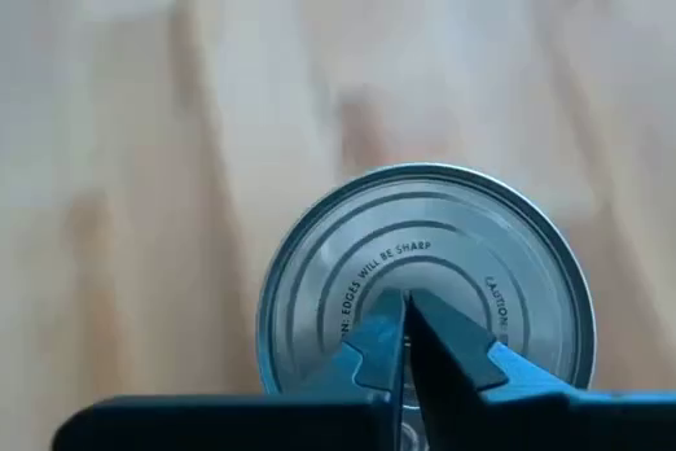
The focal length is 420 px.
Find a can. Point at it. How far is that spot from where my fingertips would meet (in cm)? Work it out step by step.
Where the fingertips would meet: at (412, 307), depth ≈ 10.9 cm
Can: at (424, 226), depth ≈ 11.1 cm
Forward = object depth - fingertip depth = 11.1 - 10.9 = 0.2 cm
Right of the fingertips ≈ 0.3 cm
Down from the fingertips ≈ -2.1 cm
Distance = sqrt(forward^2 + right^2 + down^2) = sqrt(0.2^2 + 0.3^2 + (-2.1)^2) = 2.1 cm
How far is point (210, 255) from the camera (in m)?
0.136
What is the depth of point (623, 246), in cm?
13.6
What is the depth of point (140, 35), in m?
0.149
